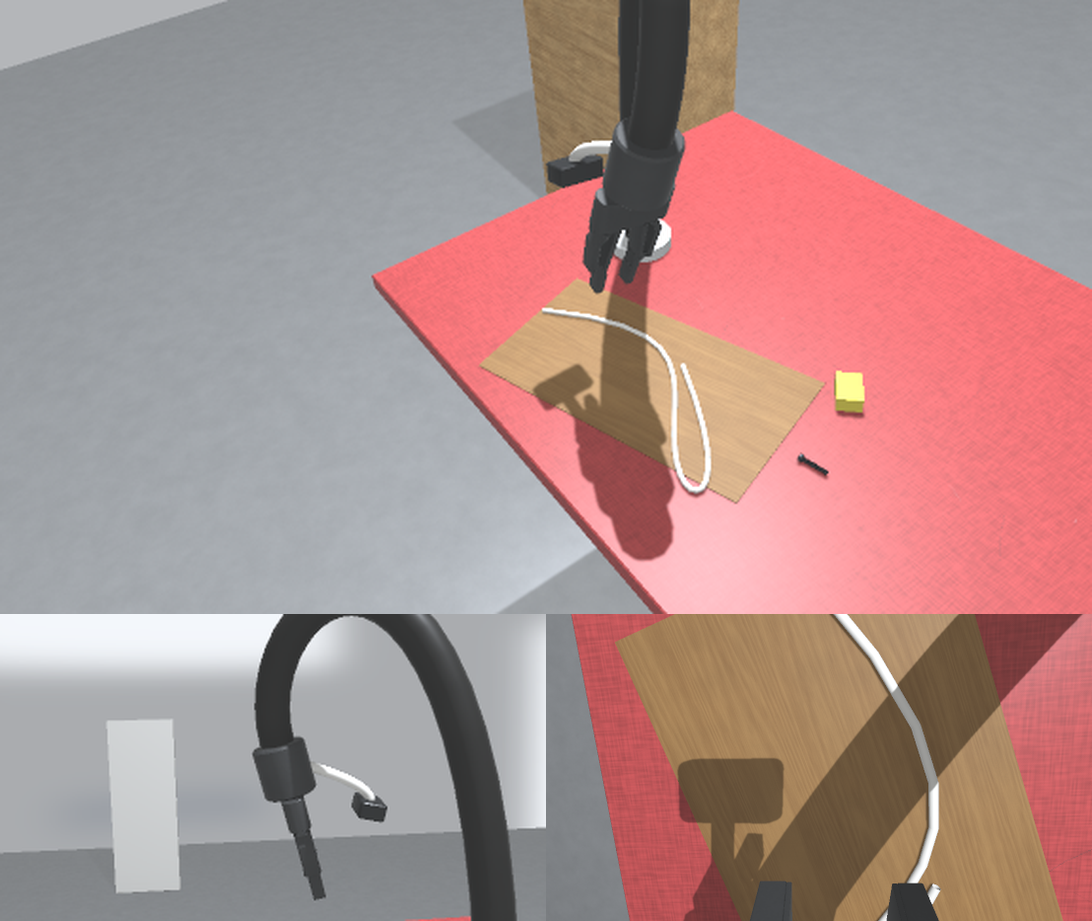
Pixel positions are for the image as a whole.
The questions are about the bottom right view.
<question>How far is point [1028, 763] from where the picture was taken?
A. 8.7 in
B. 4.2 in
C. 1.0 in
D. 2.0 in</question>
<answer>A.</answer>
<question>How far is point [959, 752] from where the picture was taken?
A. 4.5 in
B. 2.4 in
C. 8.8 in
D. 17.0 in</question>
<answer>C.</answer>
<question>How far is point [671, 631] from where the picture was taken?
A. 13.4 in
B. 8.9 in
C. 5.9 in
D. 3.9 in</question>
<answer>B.</answer>
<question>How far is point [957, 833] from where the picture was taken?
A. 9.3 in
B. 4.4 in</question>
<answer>A.</answer>
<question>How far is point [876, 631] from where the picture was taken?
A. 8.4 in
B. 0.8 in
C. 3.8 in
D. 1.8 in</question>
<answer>A.</answer>
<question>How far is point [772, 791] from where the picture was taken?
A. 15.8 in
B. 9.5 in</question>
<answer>B.</answer>
